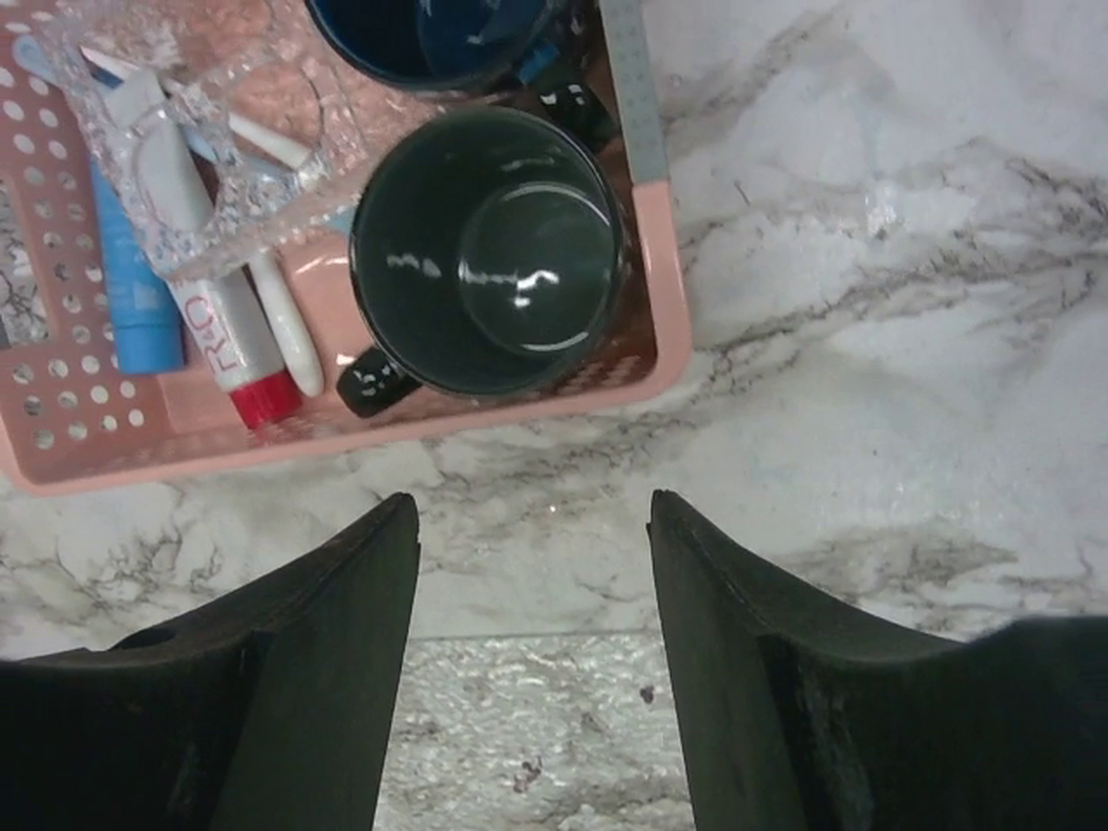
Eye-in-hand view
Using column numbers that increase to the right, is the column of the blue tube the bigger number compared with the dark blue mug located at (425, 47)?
No.
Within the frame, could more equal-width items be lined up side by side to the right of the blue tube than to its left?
Yes.
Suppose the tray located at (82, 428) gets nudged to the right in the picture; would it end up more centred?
Yes.
